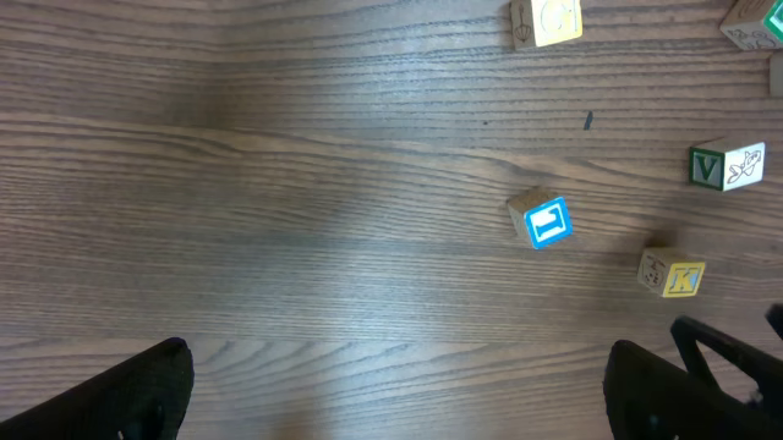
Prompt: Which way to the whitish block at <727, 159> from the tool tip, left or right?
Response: right

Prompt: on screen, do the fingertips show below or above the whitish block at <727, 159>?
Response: below

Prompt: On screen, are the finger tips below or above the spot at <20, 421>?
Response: above

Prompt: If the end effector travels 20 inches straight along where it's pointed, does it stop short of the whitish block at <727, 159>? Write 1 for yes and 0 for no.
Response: 0

